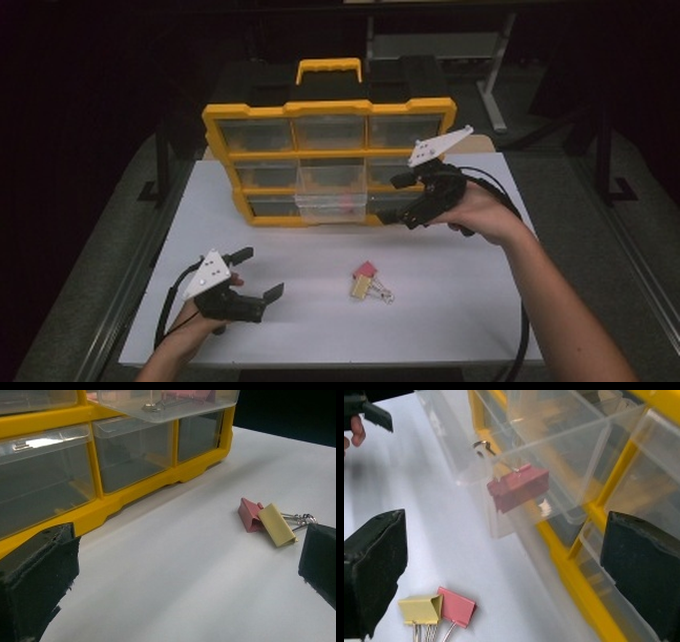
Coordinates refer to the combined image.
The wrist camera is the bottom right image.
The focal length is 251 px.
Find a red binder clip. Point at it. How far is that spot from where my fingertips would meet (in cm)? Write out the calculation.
Where the fingertips would meet: at (499, 518), depth ≈ 11.2 cm
Red binder clip: at (518, 487), depth ≈ 13.2 cm
Ahead = object depth - fingertip depth = 13.2 - 11.2 = 2.0 cm
Right of the fingertips ≈ 1.2 cm
Down from the fingertips ≈ -1.5 cm
Straight-line distance = sqrt(ahead^2 + right^2 + down^2) = sqrt(2.0^2 + 1.2^2 + (-1.5)^2) = 2.8 cm
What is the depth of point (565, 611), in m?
0.254
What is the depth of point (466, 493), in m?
0.353
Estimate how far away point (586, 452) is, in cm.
13.3
